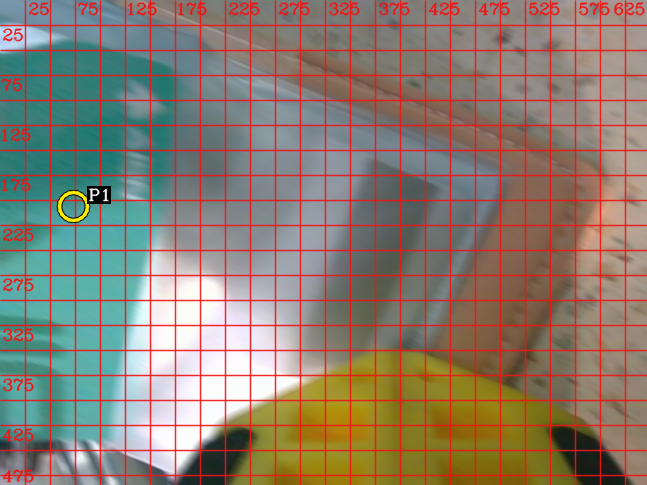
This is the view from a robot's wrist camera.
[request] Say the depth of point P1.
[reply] about 9.1 cm
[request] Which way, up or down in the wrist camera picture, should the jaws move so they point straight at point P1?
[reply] up
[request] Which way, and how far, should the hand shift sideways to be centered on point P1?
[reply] left: 6.3 cm
